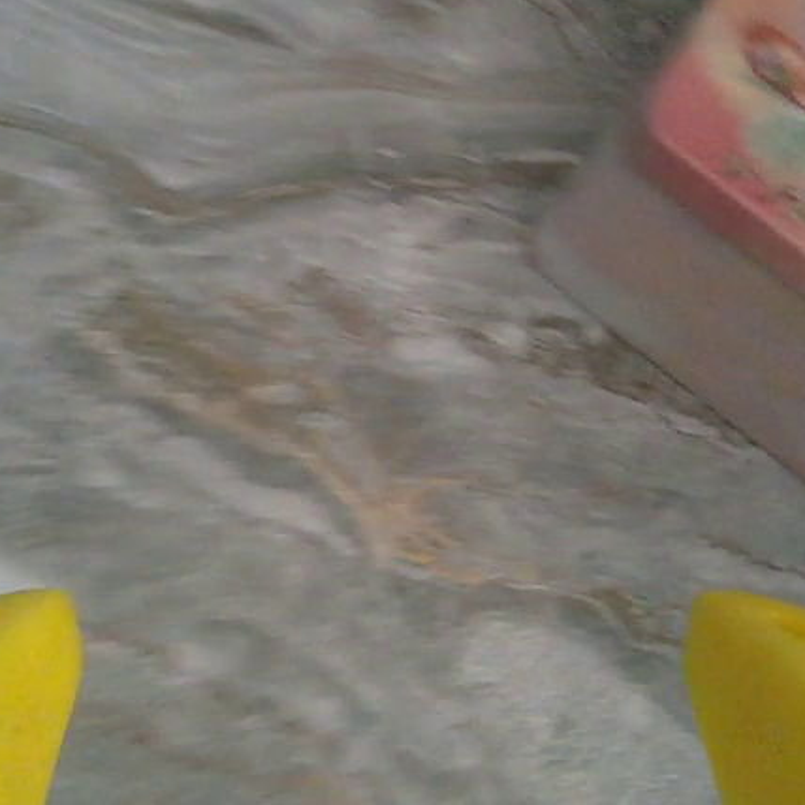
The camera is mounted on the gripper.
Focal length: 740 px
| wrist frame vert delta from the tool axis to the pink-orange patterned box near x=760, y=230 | up by 0.8 centimetres |
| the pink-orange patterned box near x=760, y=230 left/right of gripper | right |
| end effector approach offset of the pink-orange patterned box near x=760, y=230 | 15.5 centimetres |
